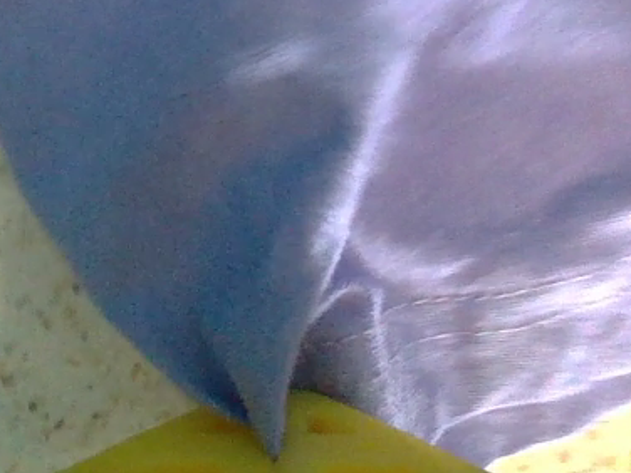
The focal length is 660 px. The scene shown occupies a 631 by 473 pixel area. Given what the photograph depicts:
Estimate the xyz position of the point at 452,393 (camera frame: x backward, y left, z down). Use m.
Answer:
(-0.108, -0.022, 0.025)

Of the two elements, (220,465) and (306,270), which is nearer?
(220,465)

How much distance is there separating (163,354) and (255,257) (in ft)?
0.065

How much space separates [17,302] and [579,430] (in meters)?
0.093

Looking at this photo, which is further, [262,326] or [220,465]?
[262,326]

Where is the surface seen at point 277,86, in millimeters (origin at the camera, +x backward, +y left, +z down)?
(-91, 5, -21)

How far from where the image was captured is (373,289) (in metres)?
0.100

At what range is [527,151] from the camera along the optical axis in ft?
0.335

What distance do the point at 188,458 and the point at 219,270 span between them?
0.029m

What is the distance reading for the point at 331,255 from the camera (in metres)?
0.094

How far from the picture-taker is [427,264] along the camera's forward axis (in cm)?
10.2

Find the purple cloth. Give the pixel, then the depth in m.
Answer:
(284, 339), 0.092 m

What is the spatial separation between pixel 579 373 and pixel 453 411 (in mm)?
22

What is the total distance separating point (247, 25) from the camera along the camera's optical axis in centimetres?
8.8

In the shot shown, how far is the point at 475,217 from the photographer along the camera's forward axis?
0.336ft

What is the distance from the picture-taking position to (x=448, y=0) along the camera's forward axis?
0.093 m

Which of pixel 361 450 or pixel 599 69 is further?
pixel 599 69

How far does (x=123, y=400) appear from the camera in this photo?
0.324 feet
